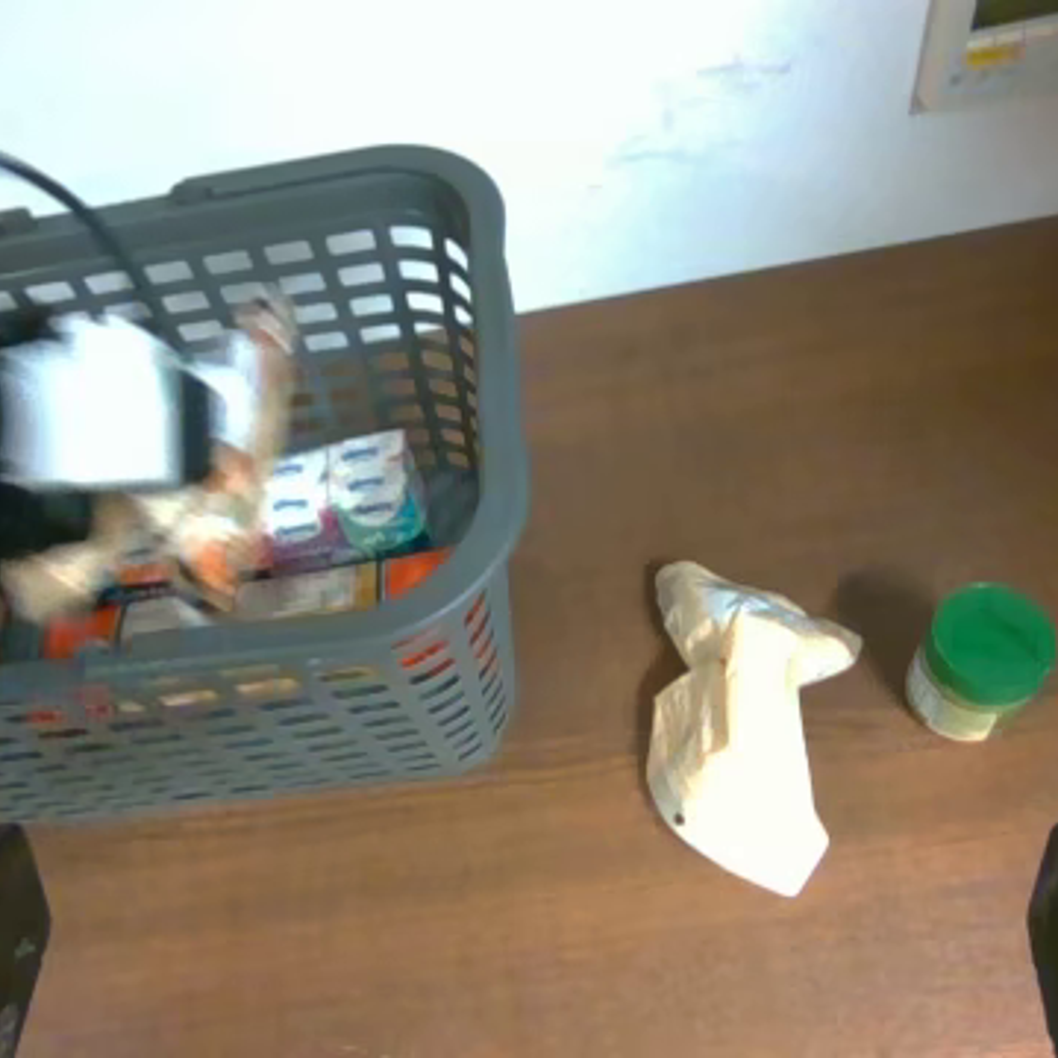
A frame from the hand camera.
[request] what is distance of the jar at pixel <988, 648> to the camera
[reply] Estimated at 20.6 in.
